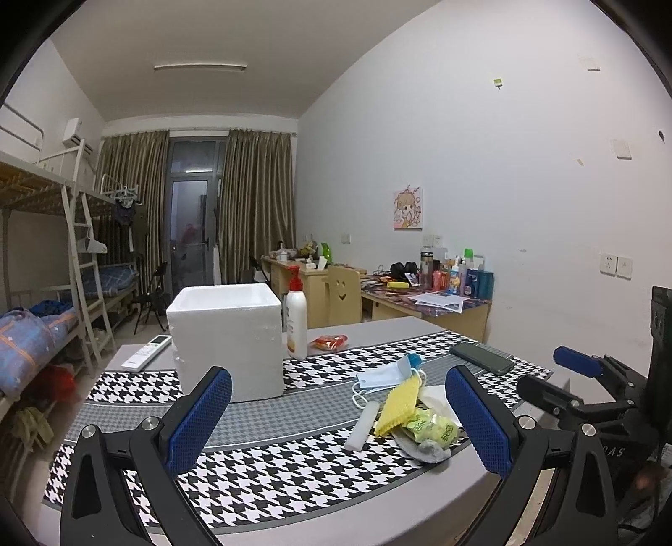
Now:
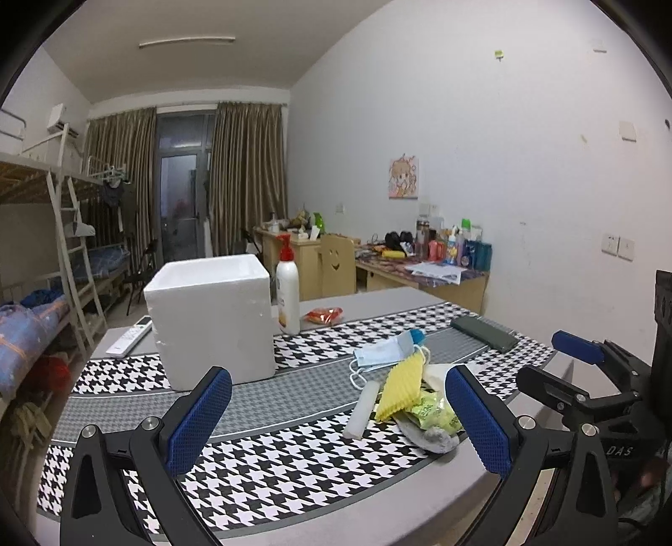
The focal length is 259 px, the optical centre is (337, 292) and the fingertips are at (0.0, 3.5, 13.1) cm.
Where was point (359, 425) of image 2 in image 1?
[359, 439]
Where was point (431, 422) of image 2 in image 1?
[425, 436]
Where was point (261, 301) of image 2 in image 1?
[272, 327]
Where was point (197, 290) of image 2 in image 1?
[214, 313]
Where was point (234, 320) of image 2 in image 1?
[247, 342]
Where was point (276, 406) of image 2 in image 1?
[284, 421]
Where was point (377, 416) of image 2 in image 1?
[376, 431]
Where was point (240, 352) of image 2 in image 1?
[250, 371]
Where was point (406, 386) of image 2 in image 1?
[403, 405]
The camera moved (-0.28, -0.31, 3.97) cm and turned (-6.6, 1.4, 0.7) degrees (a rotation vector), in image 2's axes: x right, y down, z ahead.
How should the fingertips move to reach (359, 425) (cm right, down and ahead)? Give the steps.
Same point in image 1: (359, 439)
Lens distortion: too large to triangulate
Depth ≈ 27.6 cm
Right of the camera ≈ 2.5 cm
Down from the camera ≈ 15.6 cm
Offset = (right, down, depth) − fingertips = (2.5, 15.6, 27.6) − (0.0, 3.5, 13.1) = (2.5, 12.1, 14.5) cm
Between the fingers? no
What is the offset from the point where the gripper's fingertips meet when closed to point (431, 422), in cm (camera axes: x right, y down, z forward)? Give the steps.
Same point in image 1: (425, 436)
Lens distortion: too large to triangulate
Depth ≈ 24.2 cm
Right of the camera ≈ 10.1 cm
Down from the camera ≈ 14.1 cm
Offset = (right, down, depth) − fingertips = (10.1, 14.1, 24.2) − (0.0, 3.5, 13.1) = (10.1, 10.6, 11.1) cm
Between the fingers? no
